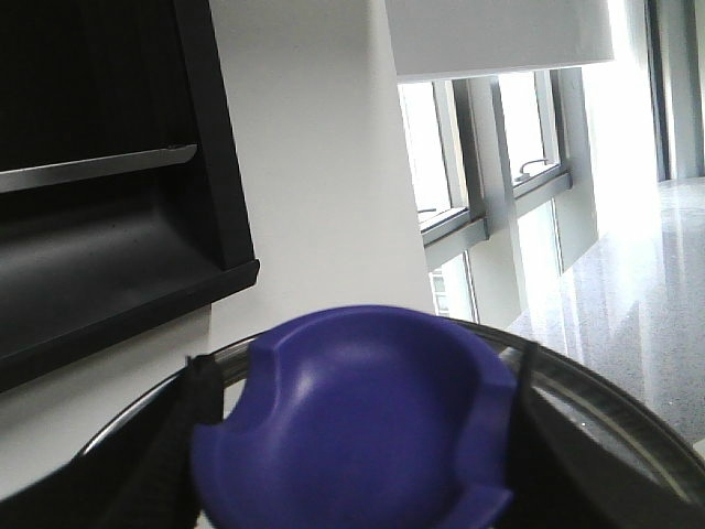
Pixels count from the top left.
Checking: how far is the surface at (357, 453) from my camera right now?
I'd say 9.9 cm.

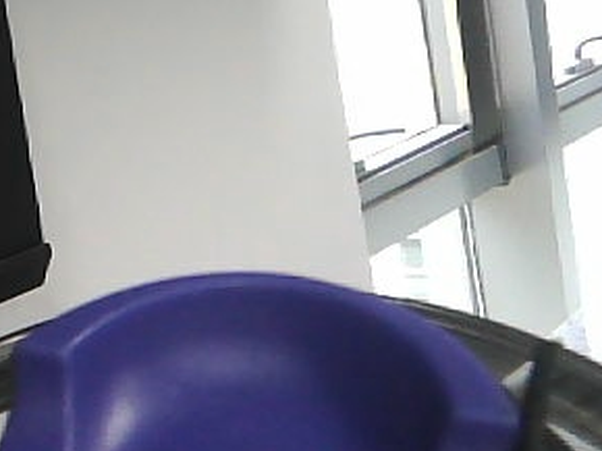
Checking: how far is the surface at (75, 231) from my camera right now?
I'd say 62.4 cm.

